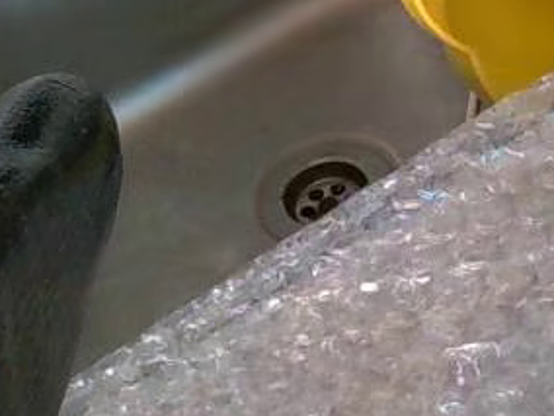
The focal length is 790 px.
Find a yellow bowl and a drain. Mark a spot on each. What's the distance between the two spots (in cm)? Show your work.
Yellow bowl: pixel (510, 24), depth ≈ 30.9 cm
Drain: pixel (318, 174), depth ≈ 45.5 cm
Gap across the image ≈ 10.6 cm
Depth gap = 45.5 − 30.9 = 14.6 cm
Total distance = √(gap across the image² + depth gap²) = √(10.6² + 14.6²) = 18.0 cm
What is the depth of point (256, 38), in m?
0.536
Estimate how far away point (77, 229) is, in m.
0.087
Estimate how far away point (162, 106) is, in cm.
51.4
